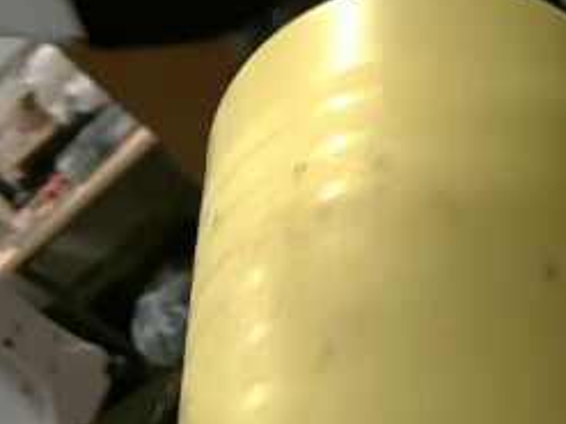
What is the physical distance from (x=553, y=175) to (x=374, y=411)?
0.032 metres

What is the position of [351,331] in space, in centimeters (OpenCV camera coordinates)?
(0.7, 1.1, 7.2)

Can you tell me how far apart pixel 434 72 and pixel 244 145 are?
0.084 feet

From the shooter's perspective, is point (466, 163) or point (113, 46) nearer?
point (466, 163)

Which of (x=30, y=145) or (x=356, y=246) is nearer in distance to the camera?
(x=356, y=246)

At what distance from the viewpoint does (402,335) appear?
2.75 inches

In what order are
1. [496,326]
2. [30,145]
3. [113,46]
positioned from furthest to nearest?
[30,145] → [113,46] → [496,326]

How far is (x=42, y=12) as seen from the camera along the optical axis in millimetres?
249

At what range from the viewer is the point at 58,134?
72.33 inches

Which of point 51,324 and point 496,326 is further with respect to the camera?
point 51,324

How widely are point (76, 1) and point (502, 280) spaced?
0.203 metres

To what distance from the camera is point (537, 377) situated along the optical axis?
0.220ft

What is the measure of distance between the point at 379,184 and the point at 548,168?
0.019 metres

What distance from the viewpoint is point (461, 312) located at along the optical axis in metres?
0.070

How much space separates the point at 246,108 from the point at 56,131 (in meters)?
1.810

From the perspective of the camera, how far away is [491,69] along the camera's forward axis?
8.3 cm

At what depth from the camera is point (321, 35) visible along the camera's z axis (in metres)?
0.093

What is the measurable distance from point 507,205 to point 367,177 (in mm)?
15

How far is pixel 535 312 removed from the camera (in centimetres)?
7.0

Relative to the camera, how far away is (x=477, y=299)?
70 millimetres

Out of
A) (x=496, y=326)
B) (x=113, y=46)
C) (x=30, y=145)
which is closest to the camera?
(x=496, y=326)

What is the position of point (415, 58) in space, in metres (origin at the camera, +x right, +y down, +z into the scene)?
(0.016, -0.018, 0.085)

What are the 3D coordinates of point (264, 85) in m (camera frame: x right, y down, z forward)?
(-0.002, -0.016, 0.096)
